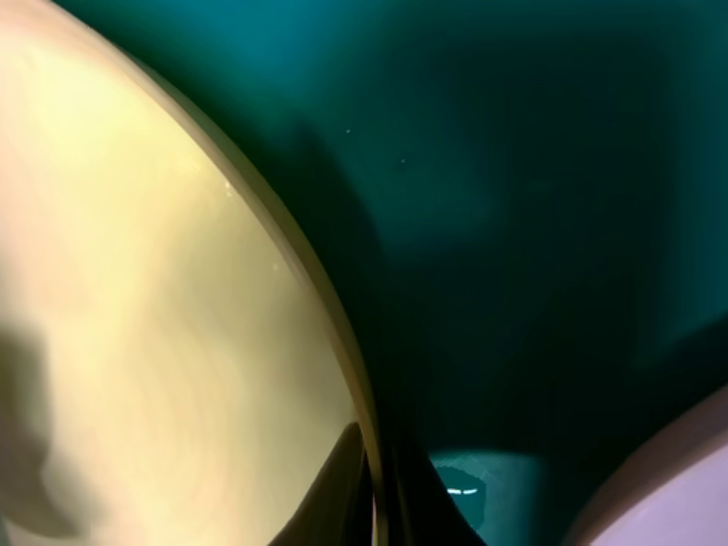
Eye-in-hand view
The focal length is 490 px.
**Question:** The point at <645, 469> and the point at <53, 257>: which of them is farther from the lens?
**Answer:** point at <53, 257>

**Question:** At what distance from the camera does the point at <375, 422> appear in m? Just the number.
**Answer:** 0.093

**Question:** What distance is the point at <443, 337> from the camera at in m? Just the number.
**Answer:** 0.090

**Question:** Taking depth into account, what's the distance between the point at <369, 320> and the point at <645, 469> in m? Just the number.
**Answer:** 0.052

